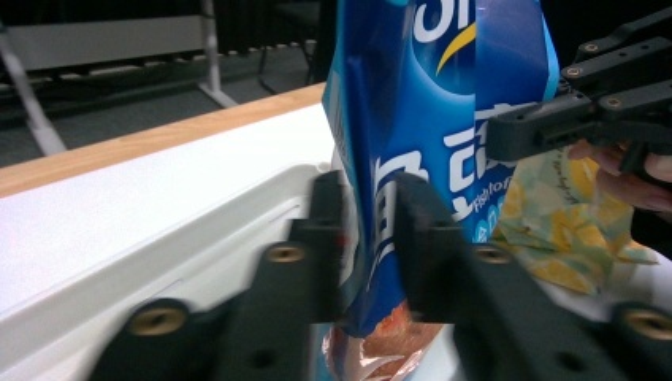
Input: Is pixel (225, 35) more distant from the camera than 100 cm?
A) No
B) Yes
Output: B) Yes
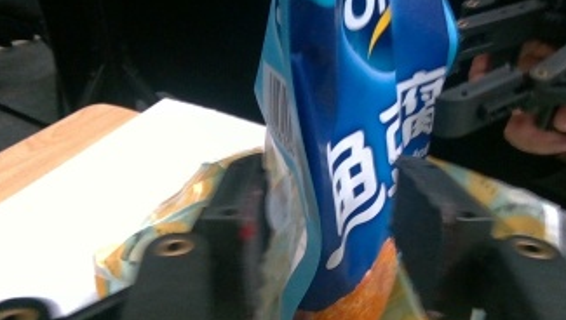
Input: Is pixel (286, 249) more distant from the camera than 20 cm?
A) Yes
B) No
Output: B) No
